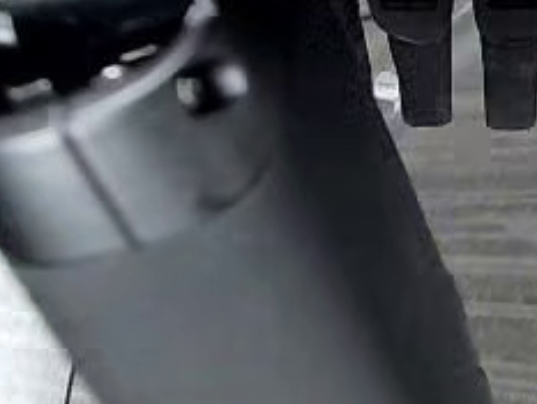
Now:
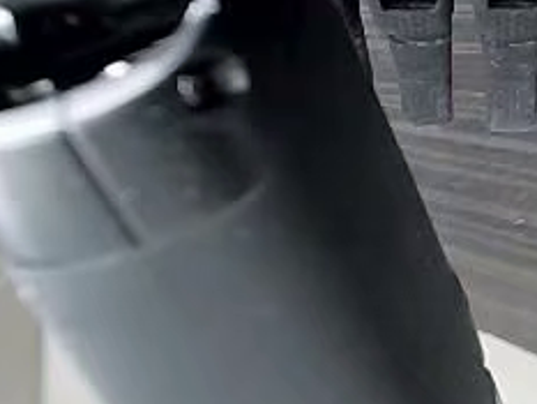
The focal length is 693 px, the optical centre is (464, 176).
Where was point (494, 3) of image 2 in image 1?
on the gripper
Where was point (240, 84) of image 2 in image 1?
on the gripper
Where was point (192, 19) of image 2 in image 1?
on the gripper
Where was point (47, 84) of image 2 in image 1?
on the gripper
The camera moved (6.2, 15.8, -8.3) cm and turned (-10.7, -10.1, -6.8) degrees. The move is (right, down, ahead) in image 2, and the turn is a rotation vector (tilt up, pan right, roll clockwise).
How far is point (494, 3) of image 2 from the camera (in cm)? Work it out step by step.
Match in image 1: it moves with the camera, so can't triangulate
Depth by eye: about 12.1 cm
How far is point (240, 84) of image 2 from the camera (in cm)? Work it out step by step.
Match in image 1: it moves with the camera, so can't triangulate
Depth by eye: about 4.5 cm
